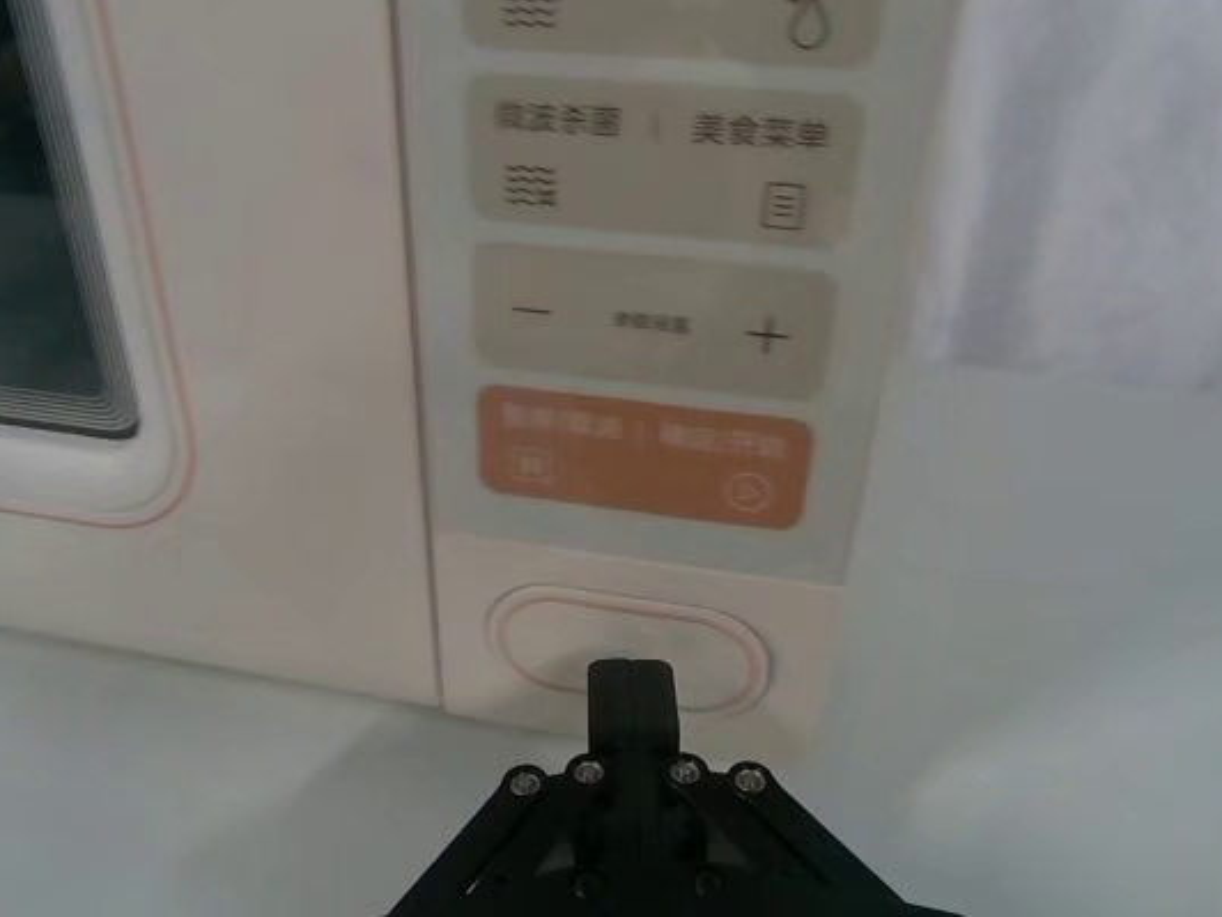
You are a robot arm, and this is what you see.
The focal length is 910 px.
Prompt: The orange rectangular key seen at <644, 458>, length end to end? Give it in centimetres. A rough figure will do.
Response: 6cm

